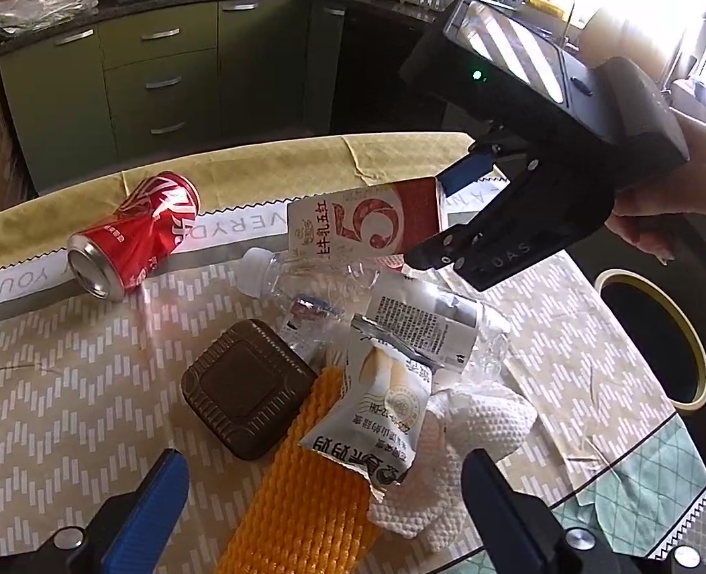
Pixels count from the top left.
depth at the spot at pixel <505, 444> (cm) = 19.7
camera-to-spot at pixel <607, 243> distance (cm) = 78.3
range offset the spot at pixel <135, 148> behind the spot at pixel <85, 209> (cm) = 117.6
viewer distance to the spot at pixel <673, 313> (cm) = 48.4
farthest of the spot at pixel <260, 501> and the spot at pixel <25, 170> = spot at pixel <25, 170>
est. distance the spot at pixel <673, 313> to the spot at pixel <85, 209> (cm) = 75.8
3D distance between the spot at pixel <135, 148> and the spot at pixel <607, 243> (cm) = 169.6
distance between the spot at pixel <505, 444> and the spot at pixel <260, 501> (cm) = 13.0
